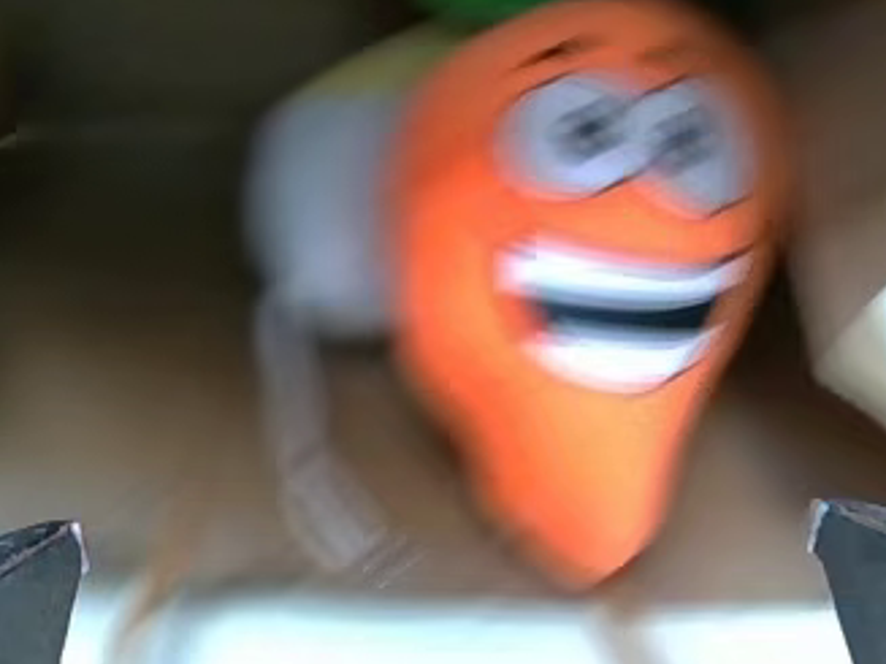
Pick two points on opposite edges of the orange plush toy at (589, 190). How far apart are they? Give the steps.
Physical span ≈ 8.8 cm
Opposite edges: (469, 465), (673, 1)
Span in the image = √((673 − 469)² + (465 − 1)²) = 507 px
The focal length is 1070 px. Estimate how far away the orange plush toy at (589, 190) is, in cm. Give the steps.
Distance = focal length × physical span / span in the image = 1070 × 8.8 / 507 = 18.6 cm
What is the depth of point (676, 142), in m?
0.176
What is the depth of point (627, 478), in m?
0.186
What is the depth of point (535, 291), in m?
0.177
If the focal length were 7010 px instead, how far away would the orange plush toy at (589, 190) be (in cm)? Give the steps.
Distance = focal length × physical span / span in the image = 7010 × 8.8 / 507 = 121.7 cm
